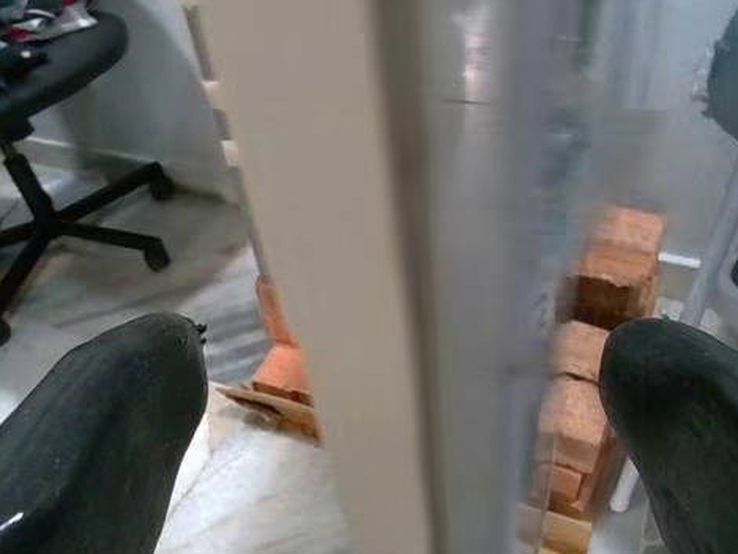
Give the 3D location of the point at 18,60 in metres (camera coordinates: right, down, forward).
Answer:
(-0.580, -0.356, 1.082)

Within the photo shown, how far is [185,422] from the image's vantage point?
0.303 feet

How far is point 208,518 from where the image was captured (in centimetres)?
92.1

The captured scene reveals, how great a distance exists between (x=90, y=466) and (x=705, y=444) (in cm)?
6.8

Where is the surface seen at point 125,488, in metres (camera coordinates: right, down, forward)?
(-0.027, 0.024, 0.072)

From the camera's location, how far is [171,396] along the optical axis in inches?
3.38

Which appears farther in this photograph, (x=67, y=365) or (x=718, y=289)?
(x=718, y=289)

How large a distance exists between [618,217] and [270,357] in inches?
23.48

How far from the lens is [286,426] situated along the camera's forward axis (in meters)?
1.023

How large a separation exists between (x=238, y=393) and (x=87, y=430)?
3.298 ft

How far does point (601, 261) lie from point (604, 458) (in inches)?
11.17

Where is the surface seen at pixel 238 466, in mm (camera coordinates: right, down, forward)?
(-201, 292, 981)

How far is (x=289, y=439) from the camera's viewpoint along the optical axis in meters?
1.007

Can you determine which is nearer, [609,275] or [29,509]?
[29,509]

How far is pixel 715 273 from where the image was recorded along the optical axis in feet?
2.166

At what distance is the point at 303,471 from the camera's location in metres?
0.960

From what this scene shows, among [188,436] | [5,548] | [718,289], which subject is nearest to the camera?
[5,548]

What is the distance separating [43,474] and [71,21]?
4.346 feet

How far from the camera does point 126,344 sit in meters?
0.081

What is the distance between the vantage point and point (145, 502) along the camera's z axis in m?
0.078

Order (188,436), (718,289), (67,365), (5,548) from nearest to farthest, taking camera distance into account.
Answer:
(5,548), (67,365), (188,436), (718,289)
